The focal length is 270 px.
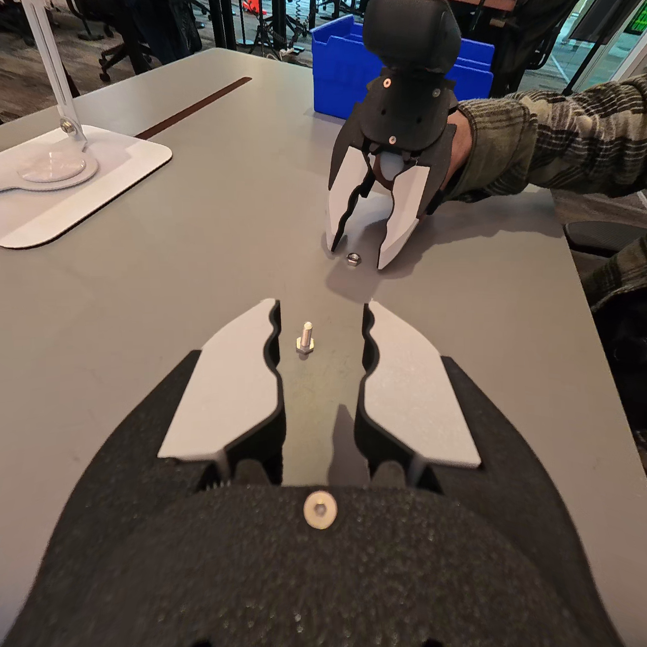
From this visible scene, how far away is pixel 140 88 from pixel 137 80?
41 millimetres

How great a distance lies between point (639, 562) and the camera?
0.524 feet

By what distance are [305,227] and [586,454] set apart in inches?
12.21

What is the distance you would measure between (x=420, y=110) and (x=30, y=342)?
1.135ft

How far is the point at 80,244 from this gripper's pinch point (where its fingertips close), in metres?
0.266

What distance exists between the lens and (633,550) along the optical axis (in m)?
0.163

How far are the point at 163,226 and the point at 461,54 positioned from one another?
2.026 ft

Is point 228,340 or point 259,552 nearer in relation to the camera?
point 259,552

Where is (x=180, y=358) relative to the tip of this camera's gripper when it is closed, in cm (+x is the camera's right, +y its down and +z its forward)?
(-10.7, 3.6, 6.1)

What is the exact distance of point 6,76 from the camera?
2.155m

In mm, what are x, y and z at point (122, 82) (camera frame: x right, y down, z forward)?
(-361, -433, 488)

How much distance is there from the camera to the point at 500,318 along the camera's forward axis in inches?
10.17

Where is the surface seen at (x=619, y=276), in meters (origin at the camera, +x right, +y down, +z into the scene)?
(0.362, -0.057, 0.331)

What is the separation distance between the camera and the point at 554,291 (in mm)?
286

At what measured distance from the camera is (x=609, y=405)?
8.54 inches

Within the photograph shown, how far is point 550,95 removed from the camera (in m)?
0.275

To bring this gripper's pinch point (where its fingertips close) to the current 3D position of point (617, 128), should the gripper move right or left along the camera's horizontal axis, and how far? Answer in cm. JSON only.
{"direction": "right", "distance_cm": 30.6}

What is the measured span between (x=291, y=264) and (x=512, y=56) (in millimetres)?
1985

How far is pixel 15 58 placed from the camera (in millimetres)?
2385

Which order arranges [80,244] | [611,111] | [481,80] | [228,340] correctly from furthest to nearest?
[481,80]
[611,111]
[80,244]
[228,340]

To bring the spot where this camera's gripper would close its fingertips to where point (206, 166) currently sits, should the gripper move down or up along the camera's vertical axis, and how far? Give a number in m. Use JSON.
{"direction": "up", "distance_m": 0.197}

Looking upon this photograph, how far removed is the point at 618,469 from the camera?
189 mm

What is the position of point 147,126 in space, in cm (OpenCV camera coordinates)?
(-26.2, -29.3, 40.5)

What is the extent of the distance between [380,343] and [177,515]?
0.073 metres

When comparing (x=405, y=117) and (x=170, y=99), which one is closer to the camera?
(x=405, y=117)

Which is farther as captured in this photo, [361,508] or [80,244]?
[80,244]

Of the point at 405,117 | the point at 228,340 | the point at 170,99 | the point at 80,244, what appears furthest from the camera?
the point at 170,99
